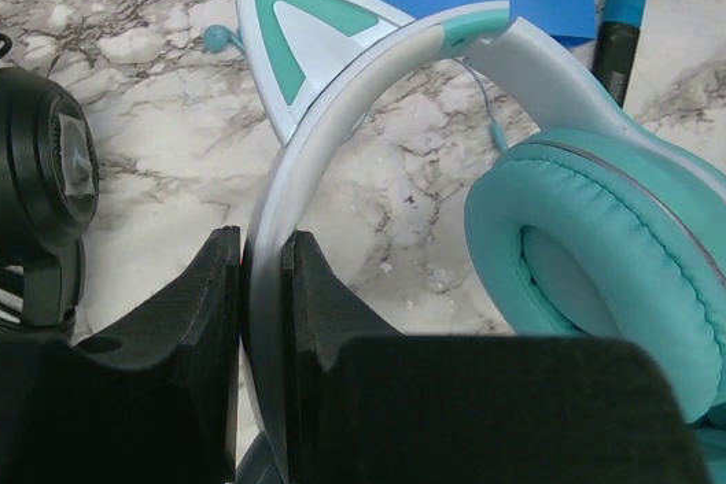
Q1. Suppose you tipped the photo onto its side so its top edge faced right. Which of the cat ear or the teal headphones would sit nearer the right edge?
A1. The cat ear.

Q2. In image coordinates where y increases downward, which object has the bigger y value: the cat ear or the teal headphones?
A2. The teal headphones.

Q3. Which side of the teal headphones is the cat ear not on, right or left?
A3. Right.

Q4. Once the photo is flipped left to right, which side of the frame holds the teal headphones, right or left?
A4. Left.

